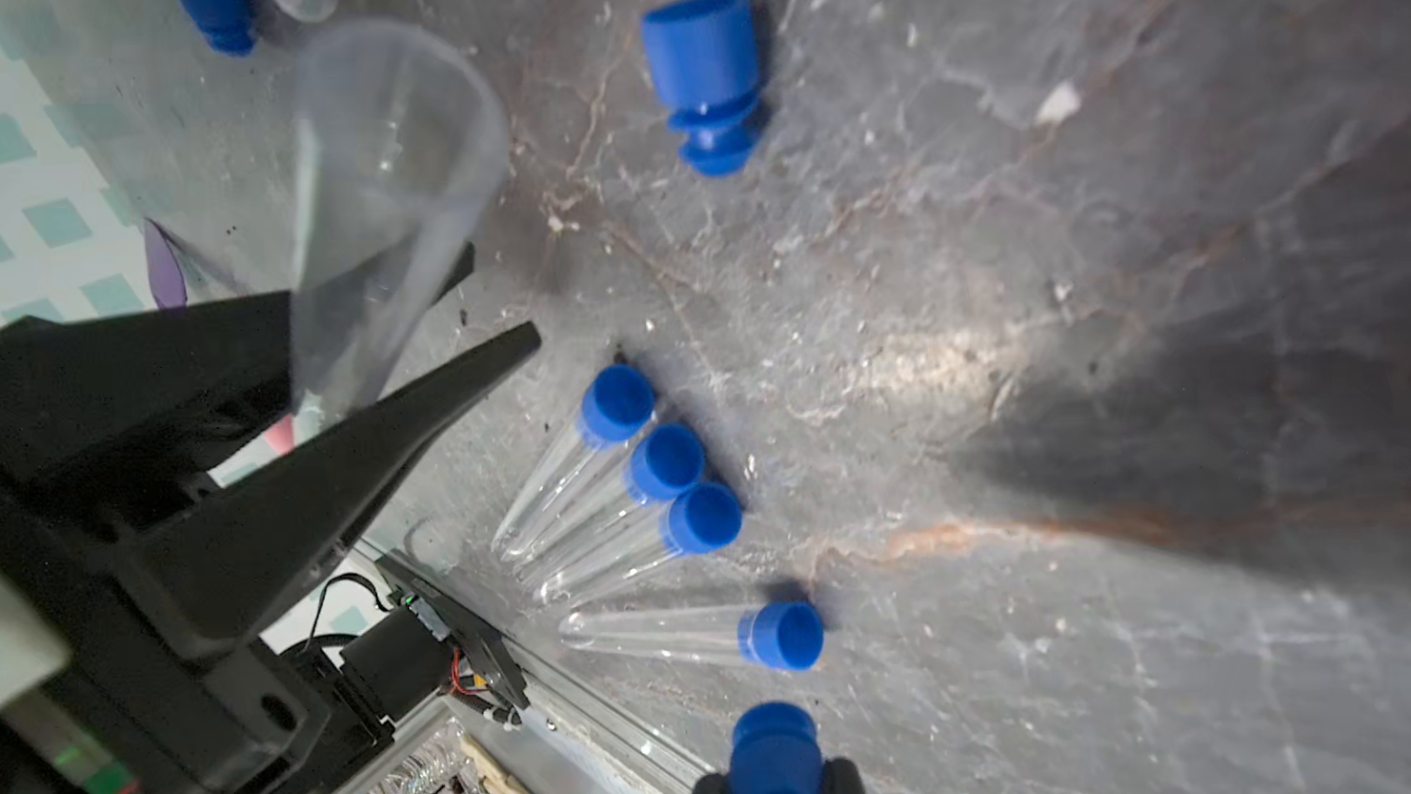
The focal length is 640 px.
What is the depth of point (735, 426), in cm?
14.5
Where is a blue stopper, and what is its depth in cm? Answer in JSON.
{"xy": [697, 34], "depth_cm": 8.4}
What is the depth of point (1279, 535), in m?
0.083
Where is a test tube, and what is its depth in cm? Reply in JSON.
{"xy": [703, 634], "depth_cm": 21.0}
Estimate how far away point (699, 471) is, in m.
0.154
